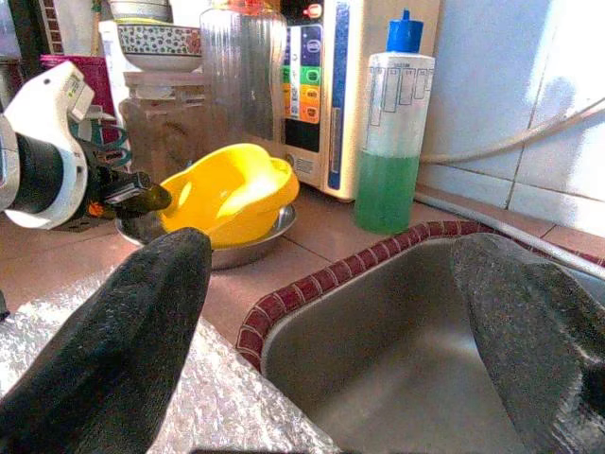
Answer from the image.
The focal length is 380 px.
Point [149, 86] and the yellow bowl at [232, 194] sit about seventeen centimetres from each other.
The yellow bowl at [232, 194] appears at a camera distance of thirty-seven centimetres.
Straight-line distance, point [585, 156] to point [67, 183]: forty-nine centimetres.
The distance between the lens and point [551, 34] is forty centimetres.
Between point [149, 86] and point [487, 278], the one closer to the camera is point [487, 278].
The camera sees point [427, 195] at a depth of forty-eight centimetres.
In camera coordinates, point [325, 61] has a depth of forty centimetres.
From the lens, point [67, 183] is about twenty-four centimetres away.
